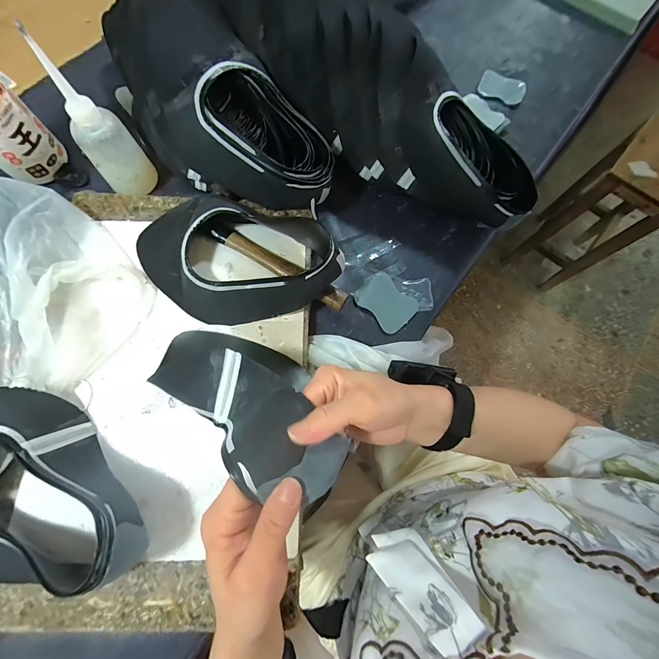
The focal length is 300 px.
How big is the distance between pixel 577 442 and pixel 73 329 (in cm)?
54.1

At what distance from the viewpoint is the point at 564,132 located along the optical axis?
49.5cm

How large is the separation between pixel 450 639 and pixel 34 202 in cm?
58.1

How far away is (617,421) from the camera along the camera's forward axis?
1.118m

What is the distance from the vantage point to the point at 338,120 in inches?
15.21

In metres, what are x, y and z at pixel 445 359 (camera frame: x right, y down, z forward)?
(0.417, 0.109, 1.090)

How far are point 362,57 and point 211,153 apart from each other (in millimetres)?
207

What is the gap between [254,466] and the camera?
0.646 feet

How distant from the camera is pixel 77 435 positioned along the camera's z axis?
312mm

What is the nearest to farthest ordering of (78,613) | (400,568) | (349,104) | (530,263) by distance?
1. (400,568)
2. (78,613)
3. (349,104)
4. (530,263)

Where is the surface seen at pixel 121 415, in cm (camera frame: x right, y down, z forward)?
(-23.4, 9.6, 34.0)

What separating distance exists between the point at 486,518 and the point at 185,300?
1.226ft

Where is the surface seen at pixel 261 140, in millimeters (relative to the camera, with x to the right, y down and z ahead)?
(-89, -247, 395)

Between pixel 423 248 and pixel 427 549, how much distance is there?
357 mm

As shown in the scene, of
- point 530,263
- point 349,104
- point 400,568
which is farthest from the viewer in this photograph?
point 530,263

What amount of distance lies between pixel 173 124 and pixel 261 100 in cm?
11.2

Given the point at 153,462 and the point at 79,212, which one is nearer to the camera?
the point at 153,462

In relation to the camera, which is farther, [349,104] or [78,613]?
[349,104]

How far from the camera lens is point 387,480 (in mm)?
515

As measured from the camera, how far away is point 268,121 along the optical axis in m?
0.388

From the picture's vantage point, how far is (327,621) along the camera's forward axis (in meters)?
0.406

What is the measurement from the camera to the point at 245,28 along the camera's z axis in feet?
1.334

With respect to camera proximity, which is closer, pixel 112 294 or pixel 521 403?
pixel 521 403
